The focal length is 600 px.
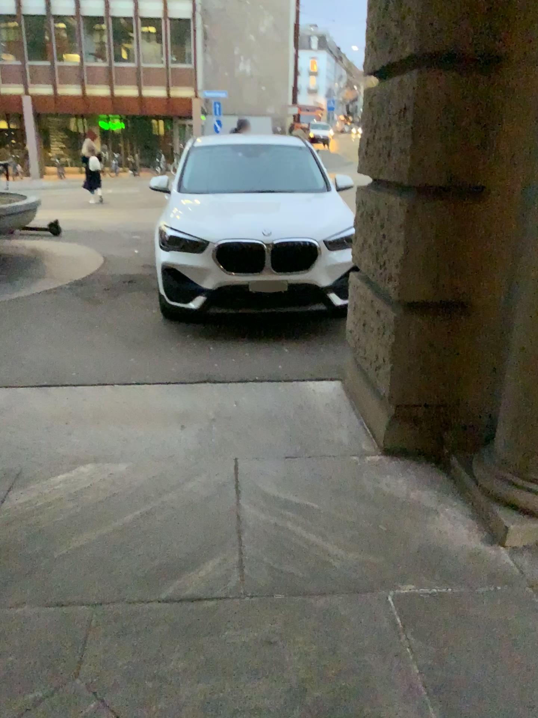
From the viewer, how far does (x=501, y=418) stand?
2488mm

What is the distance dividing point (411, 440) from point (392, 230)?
103 cm

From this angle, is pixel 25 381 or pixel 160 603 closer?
pixel 160 603

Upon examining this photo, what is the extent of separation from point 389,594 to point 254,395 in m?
1.85

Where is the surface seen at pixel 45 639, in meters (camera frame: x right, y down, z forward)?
(-0.69, 0.89, 1.83)

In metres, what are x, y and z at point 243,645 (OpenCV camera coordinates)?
(-0.07, 0.89, 1.82)

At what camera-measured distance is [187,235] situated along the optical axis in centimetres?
477

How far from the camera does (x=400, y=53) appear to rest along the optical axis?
8.44 ft

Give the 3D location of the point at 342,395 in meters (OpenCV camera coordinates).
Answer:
(0.46, 0.27, 3.70)

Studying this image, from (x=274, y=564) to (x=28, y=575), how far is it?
0.87m

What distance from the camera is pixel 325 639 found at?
72.5 inches

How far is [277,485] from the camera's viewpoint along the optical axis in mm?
2691

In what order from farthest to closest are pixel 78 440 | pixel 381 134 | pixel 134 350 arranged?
pixel 134 350 → pixel 78 440 → pixel 381 134

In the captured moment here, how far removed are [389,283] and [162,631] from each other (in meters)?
1.77

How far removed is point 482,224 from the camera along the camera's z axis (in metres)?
2.63

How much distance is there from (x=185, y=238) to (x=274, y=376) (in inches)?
57.9

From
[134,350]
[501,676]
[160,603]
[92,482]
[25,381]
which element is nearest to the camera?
[501,676]

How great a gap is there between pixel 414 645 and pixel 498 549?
62 cm

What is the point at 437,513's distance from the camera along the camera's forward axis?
2502mm

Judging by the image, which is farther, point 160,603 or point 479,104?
point 479,104

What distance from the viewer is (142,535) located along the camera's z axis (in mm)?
2320

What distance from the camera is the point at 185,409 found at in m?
3.50

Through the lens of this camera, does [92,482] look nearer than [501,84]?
No
